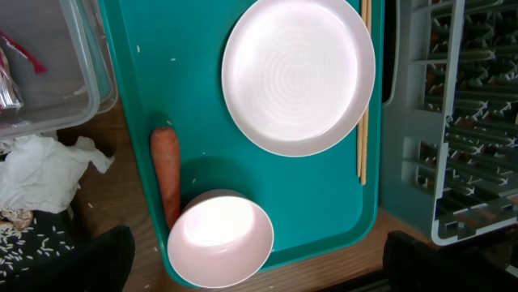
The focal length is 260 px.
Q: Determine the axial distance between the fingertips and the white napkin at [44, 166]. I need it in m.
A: about 0.117 m
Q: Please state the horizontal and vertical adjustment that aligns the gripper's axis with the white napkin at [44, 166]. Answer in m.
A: 0.180 m to the left; 0.039 m down
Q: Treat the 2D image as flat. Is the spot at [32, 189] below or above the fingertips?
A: above
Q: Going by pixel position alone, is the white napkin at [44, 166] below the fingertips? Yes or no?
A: no
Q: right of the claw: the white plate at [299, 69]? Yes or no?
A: yes
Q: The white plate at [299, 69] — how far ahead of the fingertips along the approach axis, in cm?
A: about 24.5 cm
